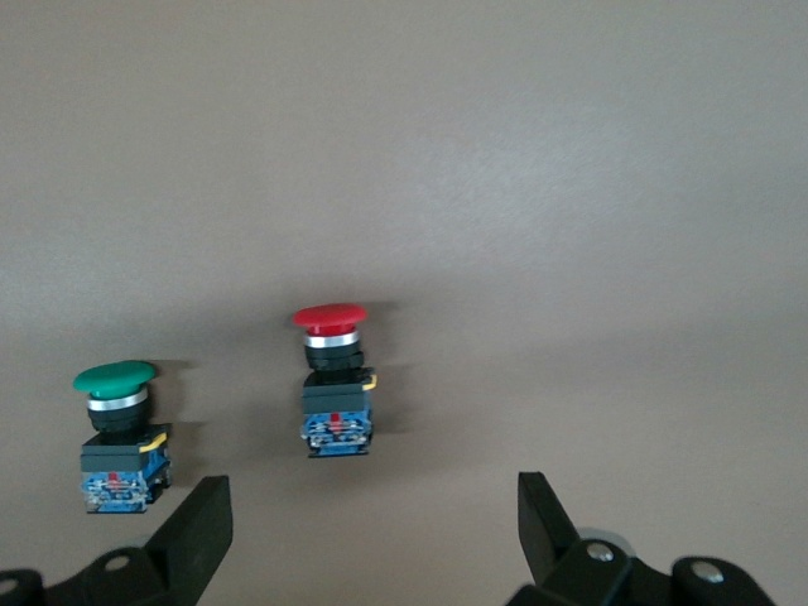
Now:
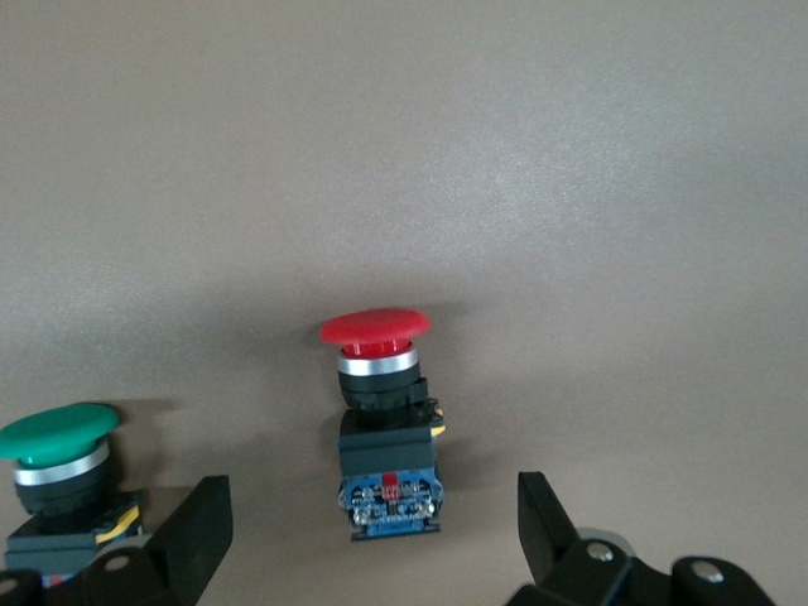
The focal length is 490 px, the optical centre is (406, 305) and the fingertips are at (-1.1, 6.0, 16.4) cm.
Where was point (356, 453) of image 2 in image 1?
[313, 399]
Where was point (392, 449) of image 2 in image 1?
[337, 397]
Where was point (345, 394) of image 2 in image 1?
[308, 359]
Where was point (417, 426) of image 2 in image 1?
[354, 383]
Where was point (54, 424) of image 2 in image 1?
[112, 373]
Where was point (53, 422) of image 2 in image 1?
[111, 371]
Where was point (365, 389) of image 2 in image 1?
[320, 356]
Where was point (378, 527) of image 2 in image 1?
[326, 449]
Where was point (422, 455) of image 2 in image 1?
[357, 402]
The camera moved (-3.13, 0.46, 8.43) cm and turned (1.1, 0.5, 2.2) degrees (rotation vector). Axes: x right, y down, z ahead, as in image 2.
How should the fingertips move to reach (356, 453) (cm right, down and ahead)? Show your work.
Same point in image 1: (313, 399)
Lens distortion: small
With the camera's turn undone = (313, 399) rotated by (-1.1, -0.5, -2.2) degrees = (312, 413)
Disparity in x = 312 − 356 = -44 px
Pixels from centre = 312 − 406 = -94 px
Depth = (focal length × move right − pixels from centre × move ahead) ÷ disparity = (490 × (-3.13) − (-94) × 8.43) ÷ (-44) = (-1533.7 − (-792.42)) ÷ (-44) = -741.28 ÷ (-44) = 16.8 cm
Right of the camera = (x − centre x) × depth ÷ focal length = (356 − 406) × 16.8 ÷ 490 = -1.7 cm
Down from the camera = (y − centre y) × depth ÷ focal length = (453 − 305) × 16.8 ÷ 490 = 5.1 cm
Offset = (right, down, depth) − fingertips = (-1.7, 5.1, 16.8) − (-1.1, 6.0, 16.4) = (-0.6, -0.9, 0.4) cm
Is that point where the fingertips would close? maybe
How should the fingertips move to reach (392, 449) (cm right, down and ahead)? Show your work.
Same point in image 1: (337, 397)
Lens distortion: small
With the camera's turn undone = (337, 397) rotated by (-1.1, -0.5, -2.2) degrees = (336, 410)
Disparity in x = 336 − 392 = -56 px
Pixels from centre = 336 − 406 = -70 px
Depth = (focal length × move right − pixels from centre × move ahead) ÷ disparity = (490 × (-3.13) − (-70) × 8.43) ÷ (-56) = (-1533.7 − (-590.1)) ÷ (-56) = -943.6 ÷ (-56) = 16.9 cm
Right of the camera = (x − centre x) × depth ÷ focal length = (392 − 406) × 16.9 ÷ 490 = -0.5 cm
Down from the camera = (y − centre y) × depth ÷ focal length = (449 − 305) × 16.9 ÷ 490 = 5.0 cm
Offset = (right, down, depth) − fingertips = (-0.5, 5.0, 16.9) − (-1.1, 6.0, 16.4) = (0.6, -1.0, 0.5) cm
Is that point where the fingertips would close? maybe
